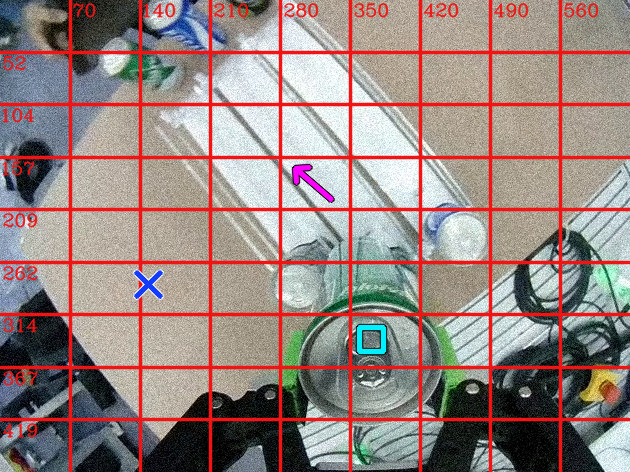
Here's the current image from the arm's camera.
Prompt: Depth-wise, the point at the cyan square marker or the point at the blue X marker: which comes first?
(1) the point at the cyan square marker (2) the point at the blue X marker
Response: (1) the point at the cyan square marker

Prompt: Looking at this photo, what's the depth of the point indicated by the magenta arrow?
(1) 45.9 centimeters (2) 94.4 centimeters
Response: (1) 45.9 centimeters

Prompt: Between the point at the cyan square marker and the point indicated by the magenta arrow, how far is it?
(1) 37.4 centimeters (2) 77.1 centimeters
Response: (1) 37.4 centimeters

